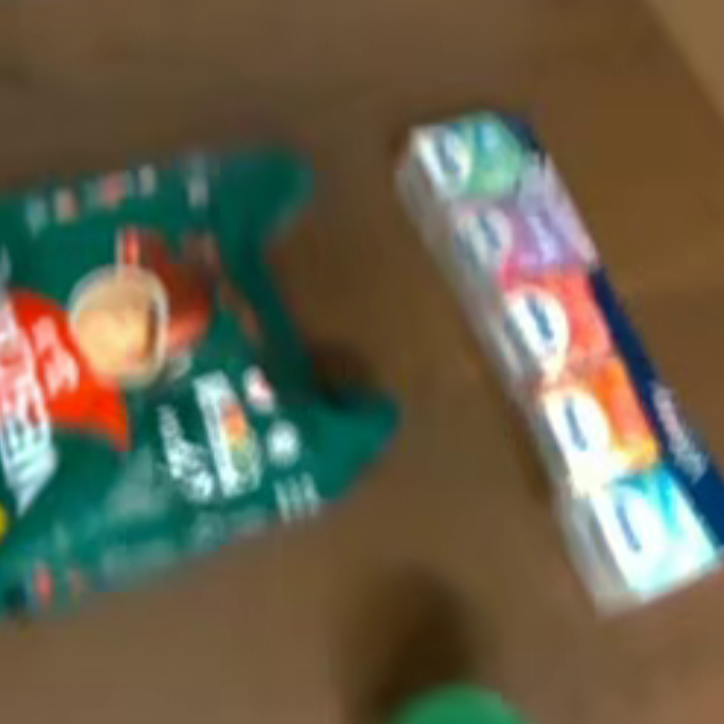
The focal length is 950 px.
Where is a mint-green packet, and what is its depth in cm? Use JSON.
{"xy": [133, 429], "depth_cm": 41.5}
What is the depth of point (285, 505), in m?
0.422
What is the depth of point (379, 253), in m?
0.567
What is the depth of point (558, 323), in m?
0.489
